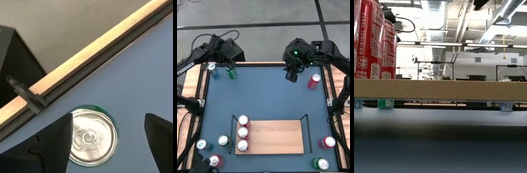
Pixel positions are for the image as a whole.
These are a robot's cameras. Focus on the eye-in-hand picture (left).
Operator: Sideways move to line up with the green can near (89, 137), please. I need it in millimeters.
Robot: Left: 14 mm.
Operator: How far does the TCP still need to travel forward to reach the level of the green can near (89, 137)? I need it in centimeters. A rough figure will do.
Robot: 4 cm.
